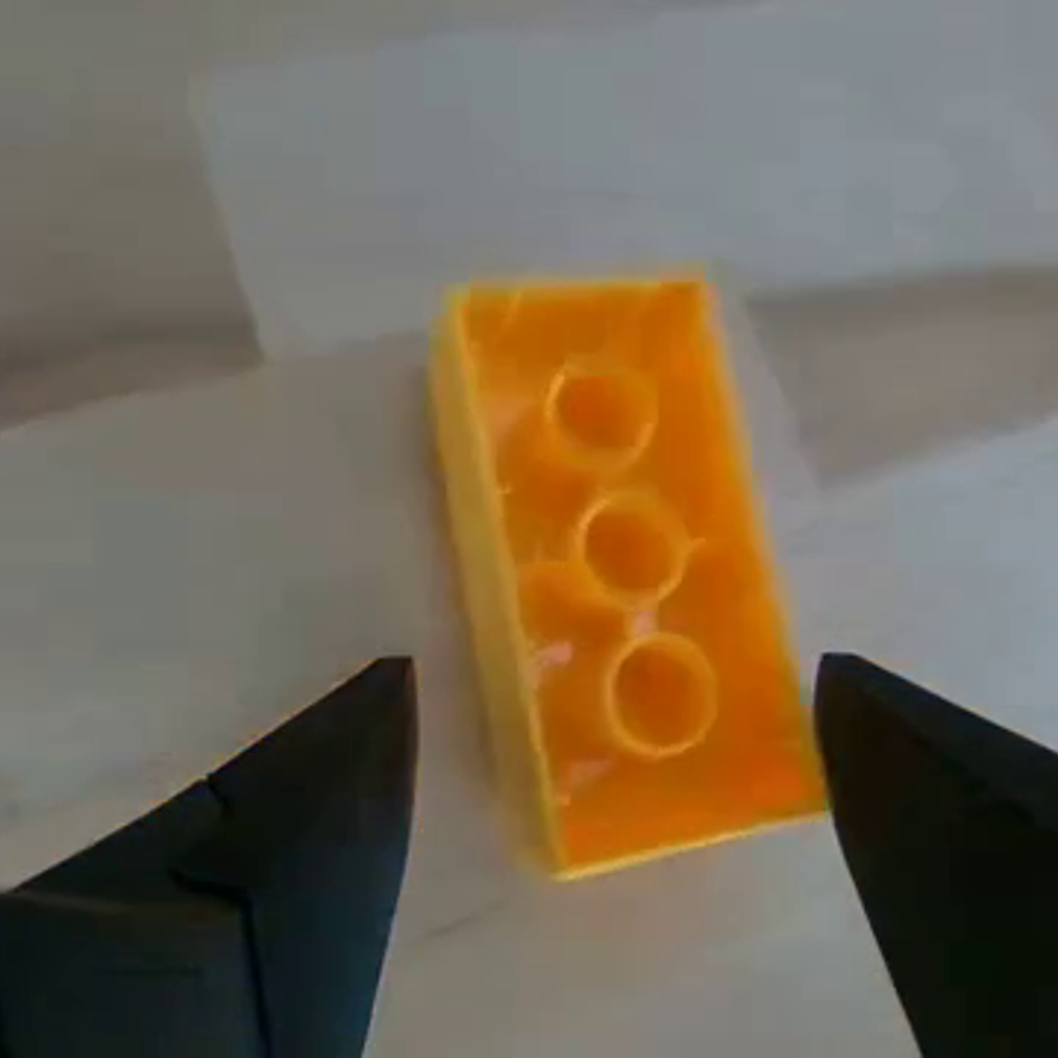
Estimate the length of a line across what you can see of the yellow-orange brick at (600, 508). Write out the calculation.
Actual size ≈ 6.6 cm
Opposite edges: (550, 281), (677, 849)
Apparent size = √((677 - 550)² + (849 - 281)²) = 582 px
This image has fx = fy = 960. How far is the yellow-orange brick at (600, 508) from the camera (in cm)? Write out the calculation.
Depth = focal length × actual size / apparent size = 960 × 6.6 / 582 = 10.9 cm
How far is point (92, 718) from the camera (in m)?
0.110
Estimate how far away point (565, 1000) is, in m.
0.116
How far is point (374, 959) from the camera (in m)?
0.087
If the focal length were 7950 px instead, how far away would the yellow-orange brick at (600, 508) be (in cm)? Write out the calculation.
Depth = focal length × actual size / apparent size = 7950 × 6.6 / 582 = 90.2 cm
